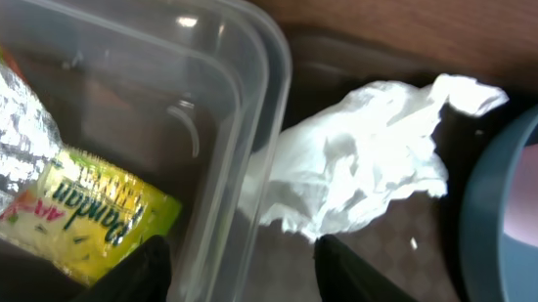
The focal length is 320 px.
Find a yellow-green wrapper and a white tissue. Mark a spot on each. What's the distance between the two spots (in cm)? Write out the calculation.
Yellow-green wrapper: pixel (91, 211), depth ≈ 15.4 cm
White tissue: pixel (356, 157), depth ≈ 16.5 cm
Gap across the image ≈ 13.6 cm
Depth gap = 16.5 − 15.4 = 1.1 cm
Total distance = √(gap across the image² + depth gap²) = √(13.6² + 1.1²) = 13.6 cm
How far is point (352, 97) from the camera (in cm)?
17.3
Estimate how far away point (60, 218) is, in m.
0.15
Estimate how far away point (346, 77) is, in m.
0.20
